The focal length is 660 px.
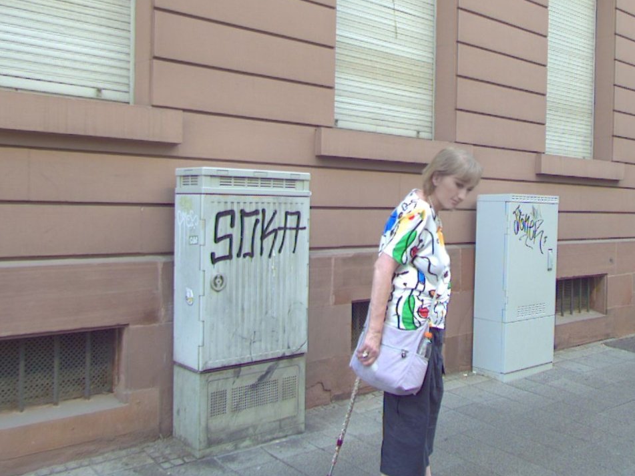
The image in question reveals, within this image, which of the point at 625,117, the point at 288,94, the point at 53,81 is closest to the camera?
the point at 53,81

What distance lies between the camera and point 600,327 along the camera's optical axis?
6982 mm

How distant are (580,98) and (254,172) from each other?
4801 millimetres

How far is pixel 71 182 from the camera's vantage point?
347 centimetres

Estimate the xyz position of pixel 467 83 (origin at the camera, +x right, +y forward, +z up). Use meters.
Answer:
(1.26, 5.53, 1.26)

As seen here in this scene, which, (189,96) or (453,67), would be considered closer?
(189,96)

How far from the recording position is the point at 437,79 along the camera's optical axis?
5.59 metres

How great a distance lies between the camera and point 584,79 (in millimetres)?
7176

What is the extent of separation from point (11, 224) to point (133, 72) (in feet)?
3.83

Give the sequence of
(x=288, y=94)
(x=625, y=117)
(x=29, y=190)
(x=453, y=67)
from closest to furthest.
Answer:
(x=29, y=190) → (x=288, y=94) → (x=453, y=67) → (x=625, y=117)

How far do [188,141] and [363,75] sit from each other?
174 centimetres

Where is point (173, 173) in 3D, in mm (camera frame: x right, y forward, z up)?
(-839, 3850, 363)

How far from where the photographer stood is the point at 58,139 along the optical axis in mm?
3428

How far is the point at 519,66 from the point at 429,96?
1.05 metres

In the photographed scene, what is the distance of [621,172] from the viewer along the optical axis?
716 cm

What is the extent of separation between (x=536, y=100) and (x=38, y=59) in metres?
4.43

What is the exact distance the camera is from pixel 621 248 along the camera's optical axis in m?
7.23

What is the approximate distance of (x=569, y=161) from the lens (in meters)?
6.46

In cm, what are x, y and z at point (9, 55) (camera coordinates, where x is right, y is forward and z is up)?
(-163, 350, 94)

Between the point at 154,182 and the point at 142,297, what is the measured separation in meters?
0.63

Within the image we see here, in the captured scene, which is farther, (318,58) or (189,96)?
(318,58)

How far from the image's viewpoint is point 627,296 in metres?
7.39
